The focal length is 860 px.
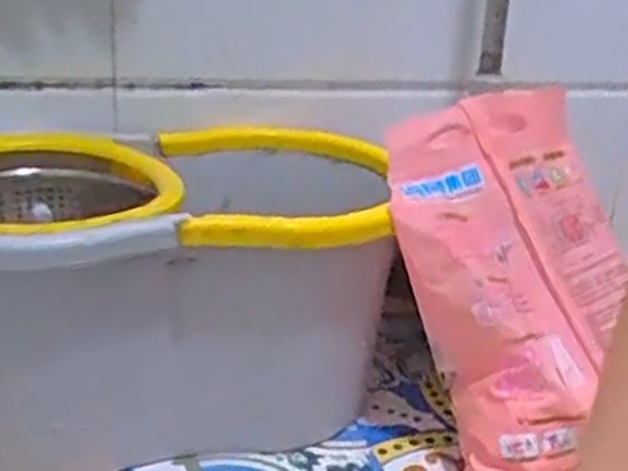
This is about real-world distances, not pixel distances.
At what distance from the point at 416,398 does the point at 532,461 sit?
186 millimetres

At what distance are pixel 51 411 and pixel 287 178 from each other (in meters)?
0.309

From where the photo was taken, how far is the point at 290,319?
2.284ft

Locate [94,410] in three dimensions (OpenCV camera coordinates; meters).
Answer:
(-0.170, 0.137, 0.684)

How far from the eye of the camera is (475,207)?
717mm

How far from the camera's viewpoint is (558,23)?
0.894m

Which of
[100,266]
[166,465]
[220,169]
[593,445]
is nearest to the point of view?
[593,445]

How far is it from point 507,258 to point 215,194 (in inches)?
11.12

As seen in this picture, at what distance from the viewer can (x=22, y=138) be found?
766 mm

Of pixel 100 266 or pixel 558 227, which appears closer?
pixel 100 266

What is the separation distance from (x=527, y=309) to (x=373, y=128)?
27.6cm

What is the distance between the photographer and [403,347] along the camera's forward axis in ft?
3.033

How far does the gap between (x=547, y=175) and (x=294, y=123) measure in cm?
25.0

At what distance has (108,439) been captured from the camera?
2.295 ft

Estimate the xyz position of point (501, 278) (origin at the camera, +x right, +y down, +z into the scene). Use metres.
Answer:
(0.154, 0.035, 0.698)

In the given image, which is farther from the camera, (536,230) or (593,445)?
(536,230)

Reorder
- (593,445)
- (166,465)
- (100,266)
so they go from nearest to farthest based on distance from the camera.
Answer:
(593,445)
(100,266)
(166,465)

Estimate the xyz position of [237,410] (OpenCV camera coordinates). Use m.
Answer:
(-0.063, 0.146, 0.725)

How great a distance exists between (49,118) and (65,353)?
9.32 inches

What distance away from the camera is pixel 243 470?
2.379 ft

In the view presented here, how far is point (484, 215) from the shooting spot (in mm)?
718

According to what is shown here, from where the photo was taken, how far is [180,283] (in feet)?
2.109

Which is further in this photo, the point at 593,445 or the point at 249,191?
the point at 249,191
